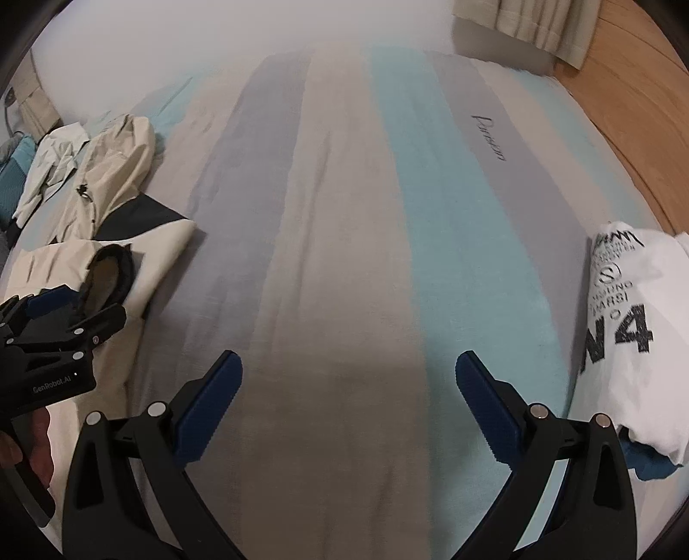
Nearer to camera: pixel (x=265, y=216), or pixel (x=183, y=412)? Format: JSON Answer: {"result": "pixel (x=183, y=412)"}
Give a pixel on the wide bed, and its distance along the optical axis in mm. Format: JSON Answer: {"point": [344, 258], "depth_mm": 248}
